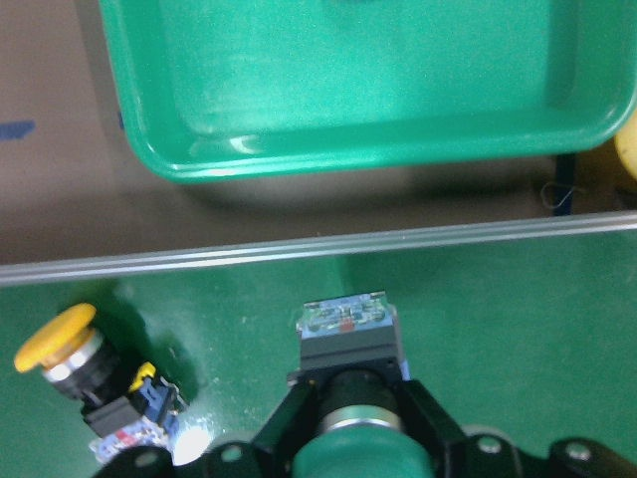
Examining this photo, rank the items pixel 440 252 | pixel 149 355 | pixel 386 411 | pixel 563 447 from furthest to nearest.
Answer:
1. pixel 149 355
2. pixel 440 252
3. pixel 386 411
4. pixel 563 447

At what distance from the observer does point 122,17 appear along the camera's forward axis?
0.746ft

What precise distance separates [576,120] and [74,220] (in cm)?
28.6

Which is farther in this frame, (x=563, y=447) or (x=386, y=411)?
(x=386, y=411)

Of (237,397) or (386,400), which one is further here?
(237,397)

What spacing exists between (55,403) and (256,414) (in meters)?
0.106

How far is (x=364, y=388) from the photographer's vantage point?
0.479 ft

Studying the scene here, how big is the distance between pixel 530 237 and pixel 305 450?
5.51 inches

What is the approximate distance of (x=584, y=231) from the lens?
0.199 m

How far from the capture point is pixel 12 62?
25.9cm

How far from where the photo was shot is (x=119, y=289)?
220 mm

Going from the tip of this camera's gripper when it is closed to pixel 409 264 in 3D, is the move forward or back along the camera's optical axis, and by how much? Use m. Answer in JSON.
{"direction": "forward", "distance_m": 0.048}

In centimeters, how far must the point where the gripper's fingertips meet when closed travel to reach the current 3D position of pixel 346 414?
3.0

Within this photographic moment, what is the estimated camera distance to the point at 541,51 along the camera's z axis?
235 mm

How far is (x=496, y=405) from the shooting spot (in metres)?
0.226

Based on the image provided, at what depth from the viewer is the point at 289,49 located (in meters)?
0.245

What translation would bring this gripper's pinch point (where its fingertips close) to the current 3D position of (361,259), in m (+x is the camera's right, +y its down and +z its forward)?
(0.007, -0.048, 0.049)

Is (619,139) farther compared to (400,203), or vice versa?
(400,203)

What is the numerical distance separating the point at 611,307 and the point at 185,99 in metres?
0.237

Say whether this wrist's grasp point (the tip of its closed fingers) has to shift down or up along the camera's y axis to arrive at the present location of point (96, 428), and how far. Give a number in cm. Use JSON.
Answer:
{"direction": "down", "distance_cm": 3.1}

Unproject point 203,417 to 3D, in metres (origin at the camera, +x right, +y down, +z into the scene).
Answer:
(-0.060, 0.092, 0.238)

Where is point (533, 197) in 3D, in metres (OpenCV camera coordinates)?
(0.121, -0.024, 0.263)

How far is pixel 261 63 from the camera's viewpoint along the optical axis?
24.8 centimetres

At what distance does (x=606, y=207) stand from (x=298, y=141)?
17.8cm

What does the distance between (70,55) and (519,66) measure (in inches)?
9.53

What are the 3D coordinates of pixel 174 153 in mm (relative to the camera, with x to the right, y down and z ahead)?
(-78, -46, 248)

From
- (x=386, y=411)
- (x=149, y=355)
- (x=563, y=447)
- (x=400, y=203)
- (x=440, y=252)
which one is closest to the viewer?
(x=563, y=447)
